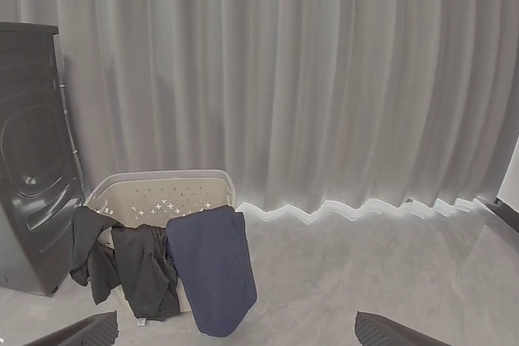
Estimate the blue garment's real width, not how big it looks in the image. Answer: Close to 16.1 cm.
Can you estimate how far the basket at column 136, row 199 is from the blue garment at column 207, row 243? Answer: Around 35.8 cm.
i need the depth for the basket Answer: Somewhere near 78.9 cm.
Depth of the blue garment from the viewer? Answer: The blue garment sits about 54.8 cm away.
